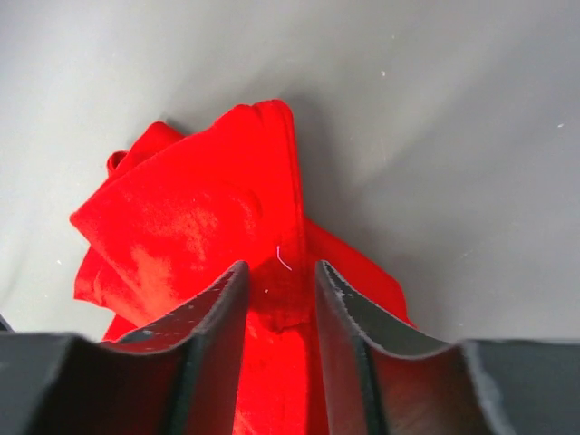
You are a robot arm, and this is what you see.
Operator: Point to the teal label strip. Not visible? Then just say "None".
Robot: None
Operator: Any idea how far the spot at (394,199) is from the spot at (226,239) (centimeters)? A rough figure will do. Don't use digits.
Robot: Eight centimetres.
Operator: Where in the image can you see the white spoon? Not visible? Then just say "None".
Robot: None
